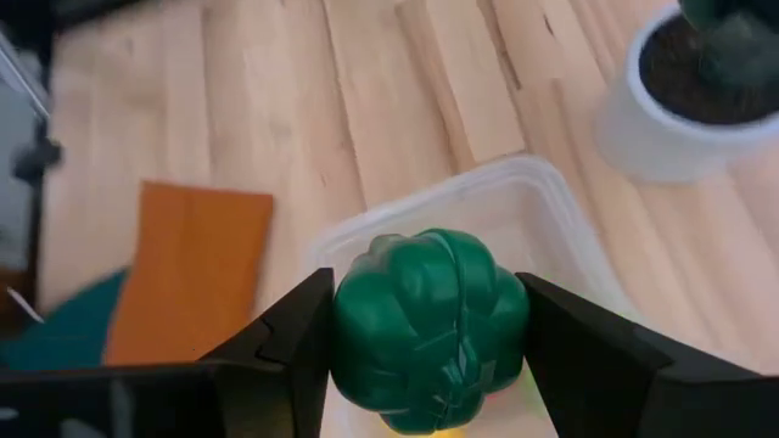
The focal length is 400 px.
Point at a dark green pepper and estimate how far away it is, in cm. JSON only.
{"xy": [429, 327], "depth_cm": 7.8}
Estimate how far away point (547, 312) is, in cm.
8.9
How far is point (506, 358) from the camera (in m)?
0.085
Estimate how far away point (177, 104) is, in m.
0.400
